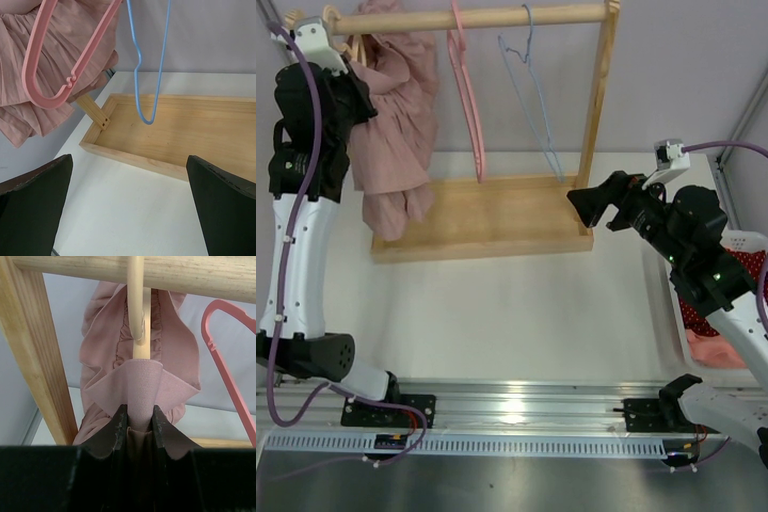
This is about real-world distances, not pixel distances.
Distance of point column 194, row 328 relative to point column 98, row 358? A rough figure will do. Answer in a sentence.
The vector from point column 98, row 358 to point column 194, row 328 has a length of 362 mm.
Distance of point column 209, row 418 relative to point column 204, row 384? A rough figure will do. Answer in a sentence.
The vector from point column 204, row 384 to point column 209, row 418 has a length of 138 mm.
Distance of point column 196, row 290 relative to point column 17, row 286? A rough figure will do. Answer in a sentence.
The vector from point column 17, row 286 to point column 196, row 290 has a length of 106 mm.
